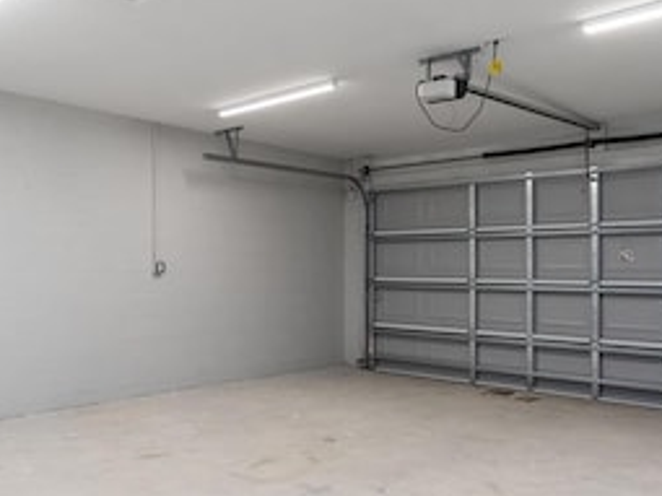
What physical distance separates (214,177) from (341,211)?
2.20 meters

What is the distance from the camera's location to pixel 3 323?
4918mm

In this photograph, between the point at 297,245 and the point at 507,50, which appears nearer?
the point at 507,50

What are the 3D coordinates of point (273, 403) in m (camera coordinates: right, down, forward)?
(-0.55, 1.40, 5.91)

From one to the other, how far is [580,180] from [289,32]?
4.03 m

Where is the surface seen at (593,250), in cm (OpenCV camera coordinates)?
(243, 4, 691)

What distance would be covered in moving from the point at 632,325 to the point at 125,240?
4765mm

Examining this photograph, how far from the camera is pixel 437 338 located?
309 inches

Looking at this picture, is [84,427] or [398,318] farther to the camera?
[398,318]

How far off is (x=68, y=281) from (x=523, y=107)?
160 inches

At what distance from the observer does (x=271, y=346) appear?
293 inches

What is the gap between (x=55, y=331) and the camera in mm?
5290

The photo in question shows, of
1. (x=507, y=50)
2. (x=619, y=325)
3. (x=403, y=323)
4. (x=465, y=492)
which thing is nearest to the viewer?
(x=465, y=492)

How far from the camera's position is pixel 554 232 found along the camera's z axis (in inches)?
280

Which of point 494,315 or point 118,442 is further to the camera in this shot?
point 494,315

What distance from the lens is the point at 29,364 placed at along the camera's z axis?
16.7ft

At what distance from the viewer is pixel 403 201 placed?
26.8ft

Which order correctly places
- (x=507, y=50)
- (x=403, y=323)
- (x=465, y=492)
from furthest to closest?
(x=403, y=323)
(x=507, y=50)
(x=465, y=492)

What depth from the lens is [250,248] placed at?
723cm

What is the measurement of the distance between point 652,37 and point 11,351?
493cm

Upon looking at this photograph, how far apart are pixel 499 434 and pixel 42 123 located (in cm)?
433

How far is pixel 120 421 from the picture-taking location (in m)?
4.97

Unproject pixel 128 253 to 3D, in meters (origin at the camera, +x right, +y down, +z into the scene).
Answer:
(-1.89, 0.05, 5.92)
